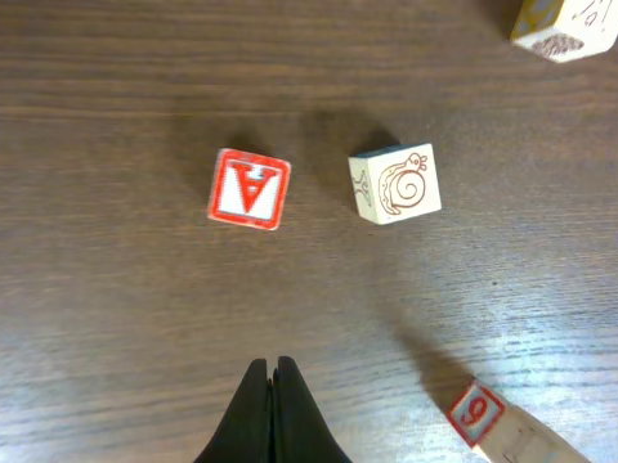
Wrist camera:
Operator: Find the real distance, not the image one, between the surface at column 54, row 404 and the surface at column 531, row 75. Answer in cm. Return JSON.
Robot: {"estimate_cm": 29.8}
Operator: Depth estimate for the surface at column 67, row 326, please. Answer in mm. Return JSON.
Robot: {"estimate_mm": 198}
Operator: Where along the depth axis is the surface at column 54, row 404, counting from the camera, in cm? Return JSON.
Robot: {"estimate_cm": 20.3}
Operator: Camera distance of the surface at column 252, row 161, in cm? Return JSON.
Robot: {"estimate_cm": 17.2}
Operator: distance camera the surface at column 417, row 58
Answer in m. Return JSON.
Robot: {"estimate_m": 0.209}
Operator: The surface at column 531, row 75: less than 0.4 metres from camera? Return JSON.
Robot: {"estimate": true}
